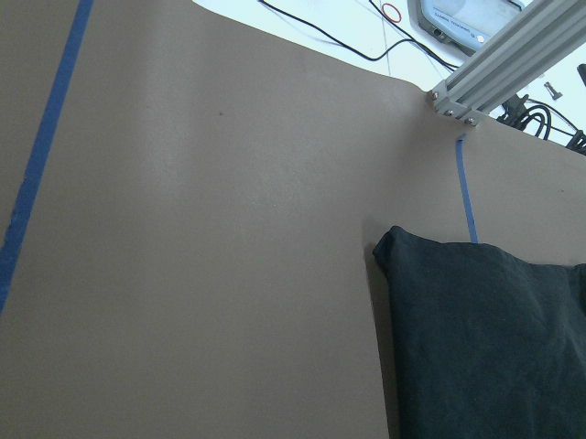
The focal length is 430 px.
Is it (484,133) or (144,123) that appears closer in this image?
(144,123)

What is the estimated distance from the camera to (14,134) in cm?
28.4

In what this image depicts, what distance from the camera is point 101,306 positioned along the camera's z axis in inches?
10.49

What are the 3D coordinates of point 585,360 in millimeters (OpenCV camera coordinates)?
(302, 144, 438)

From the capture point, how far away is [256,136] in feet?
1.22

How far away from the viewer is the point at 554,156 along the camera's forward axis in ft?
1.91

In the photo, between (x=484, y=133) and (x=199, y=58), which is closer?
(x=199, y=58)

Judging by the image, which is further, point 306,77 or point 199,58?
point 306,77

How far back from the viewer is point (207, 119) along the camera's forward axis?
1.171 feet

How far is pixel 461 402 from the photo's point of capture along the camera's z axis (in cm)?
35.2

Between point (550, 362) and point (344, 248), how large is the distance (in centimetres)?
24.6

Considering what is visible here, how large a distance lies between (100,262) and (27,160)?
8.5 centimetres

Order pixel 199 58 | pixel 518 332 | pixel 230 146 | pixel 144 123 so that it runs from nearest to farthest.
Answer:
pixel 144 123, pixel 230 146, pixel 199 58, pixel 518 332

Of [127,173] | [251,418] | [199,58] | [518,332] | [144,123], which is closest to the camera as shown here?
[251,418]

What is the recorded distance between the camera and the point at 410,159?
450mm

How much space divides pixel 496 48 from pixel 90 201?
400 millimetres

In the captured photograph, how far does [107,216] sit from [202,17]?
0.726ft

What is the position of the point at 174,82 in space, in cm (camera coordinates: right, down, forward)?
(-10.0, -11.7, 35.7)

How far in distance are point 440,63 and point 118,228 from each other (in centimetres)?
65.8

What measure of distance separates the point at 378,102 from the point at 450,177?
11.3 centimetres

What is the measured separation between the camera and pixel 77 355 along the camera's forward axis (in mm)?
251

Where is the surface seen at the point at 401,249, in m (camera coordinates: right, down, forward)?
(0.099, 0.025, 0.391)

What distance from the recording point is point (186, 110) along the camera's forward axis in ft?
1.15
